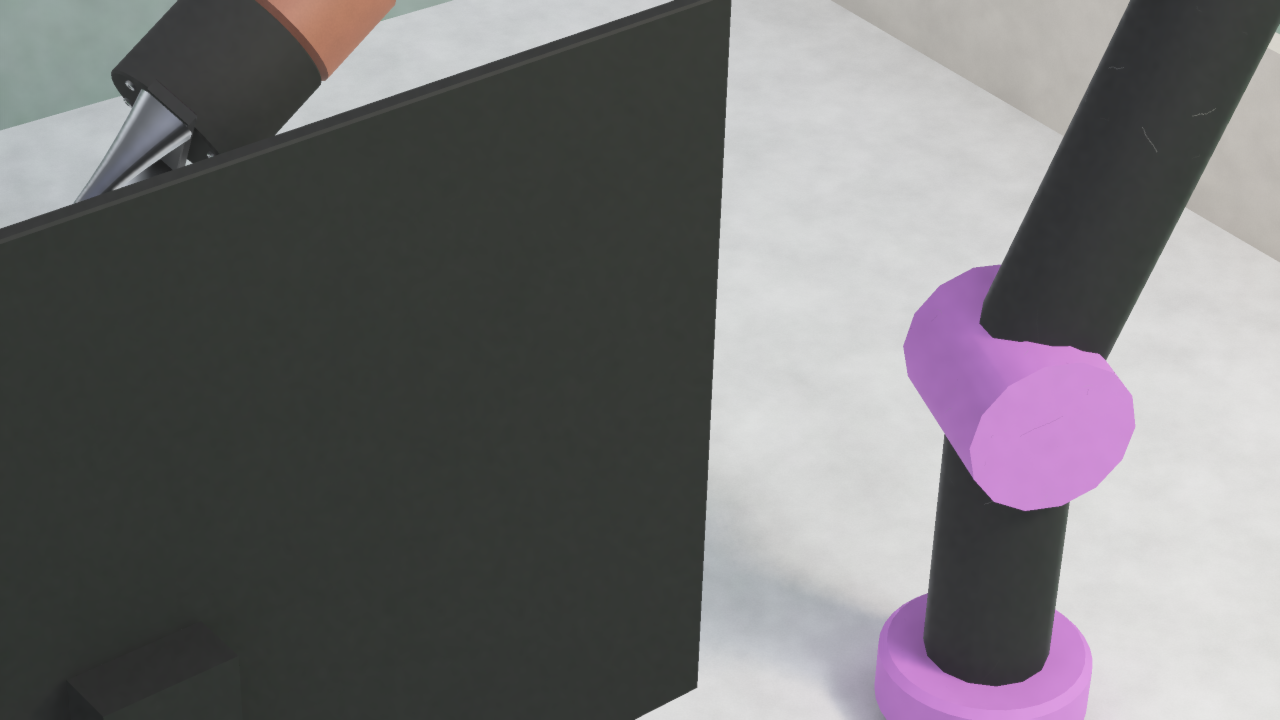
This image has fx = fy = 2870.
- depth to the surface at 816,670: 146 cm.
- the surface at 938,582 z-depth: 139 cm.
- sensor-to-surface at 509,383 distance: 109 cm.
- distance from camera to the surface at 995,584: 137 cm.
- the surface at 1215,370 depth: 171 cm.
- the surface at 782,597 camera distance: 151 cm.
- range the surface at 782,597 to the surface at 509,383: 46 cm.
